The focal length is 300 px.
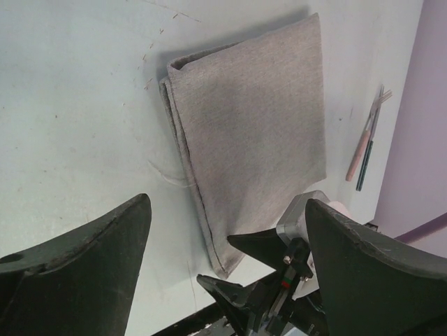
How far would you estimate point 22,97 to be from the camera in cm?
18.5

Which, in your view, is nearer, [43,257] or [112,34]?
[43,257]

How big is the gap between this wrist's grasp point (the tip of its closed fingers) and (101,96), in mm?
134

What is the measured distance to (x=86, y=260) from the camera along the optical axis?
0.084m

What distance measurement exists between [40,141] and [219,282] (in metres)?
0.198

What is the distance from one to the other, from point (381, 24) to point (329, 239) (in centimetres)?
60.9

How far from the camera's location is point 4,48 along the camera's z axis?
174 mm

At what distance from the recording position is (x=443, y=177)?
0.753m

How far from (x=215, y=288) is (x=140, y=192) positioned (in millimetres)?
121

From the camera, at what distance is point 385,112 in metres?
0.698

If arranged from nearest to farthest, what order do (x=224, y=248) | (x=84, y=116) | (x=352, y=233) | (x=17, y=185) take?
(x=352, y=233)
(x=17, y=185)
(x=84, y=116)
(x=224, y=248)

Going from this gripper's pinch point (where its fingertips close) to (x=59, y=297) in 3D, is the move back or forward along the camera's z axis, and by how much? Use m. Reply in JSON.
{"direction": "back", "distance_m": 0.078}

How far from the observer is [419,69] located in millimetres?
775

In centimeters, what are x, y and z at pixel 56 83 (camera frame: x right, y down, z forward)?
(-10.8, -5.5, 19.7)

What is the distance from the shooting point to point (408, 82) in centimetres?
79.5

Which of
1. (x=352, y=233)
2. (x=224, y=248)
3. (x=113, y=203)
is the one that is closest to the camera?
(x=352, y=233)

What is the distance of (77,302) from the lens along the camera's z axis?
79mm

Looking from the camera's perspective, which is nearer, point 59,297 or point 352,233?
point 59,297

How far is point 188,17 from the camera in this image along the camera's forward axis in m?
0.257

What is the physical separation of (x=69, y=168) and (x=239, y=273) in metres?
0.267

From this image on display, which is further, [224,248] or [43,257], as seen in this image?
[224,248]

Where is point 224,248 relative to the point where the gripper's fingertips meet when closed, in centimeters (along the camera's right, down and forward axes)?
(-0.1, 8.0, 21.6)

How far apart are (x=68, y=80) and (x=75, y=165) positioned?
58mm

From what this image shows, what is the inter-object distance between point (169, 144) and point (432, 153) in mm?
775

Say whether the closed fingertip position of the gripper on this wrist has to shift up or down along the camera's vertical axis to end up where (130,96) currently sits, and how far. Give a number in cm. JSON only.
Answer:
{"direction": "up", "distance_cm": 7.4}

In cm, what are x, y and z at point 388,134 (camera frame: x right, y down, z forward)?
(42.4, -8.5, 75.5)

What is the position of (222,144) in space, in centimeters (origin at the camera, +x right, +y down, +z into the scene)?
(-0.1, -2.5, 32.2)
